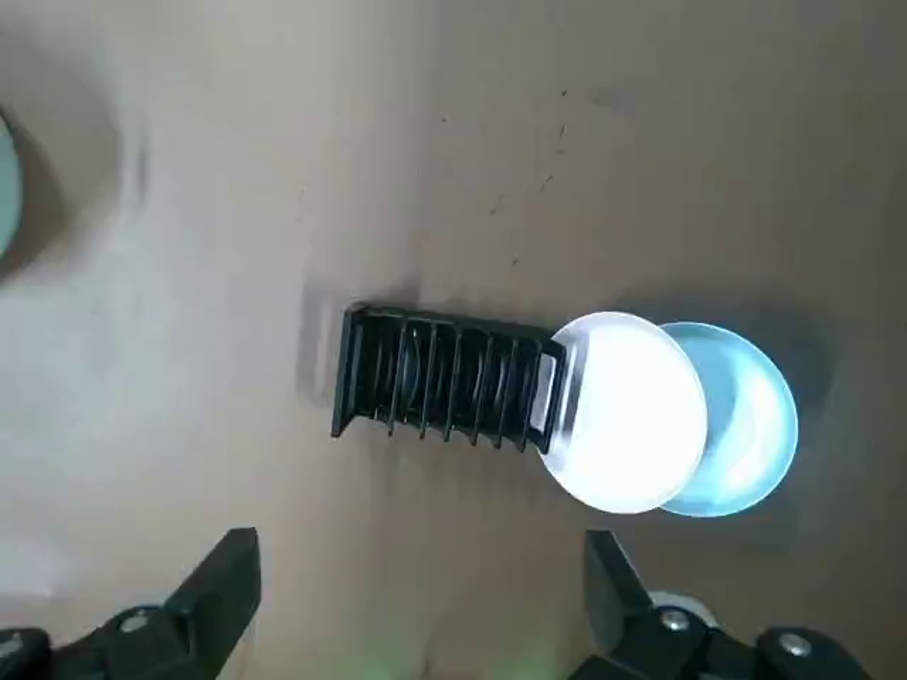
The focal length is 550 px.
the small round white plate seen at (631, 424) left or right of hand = right
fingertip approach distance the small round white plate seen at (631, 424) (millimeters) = 368
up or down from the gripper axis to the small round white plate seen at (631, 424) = down
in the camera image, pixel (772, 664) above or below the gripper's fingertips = below
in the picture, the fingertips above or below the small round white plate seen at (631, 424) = below
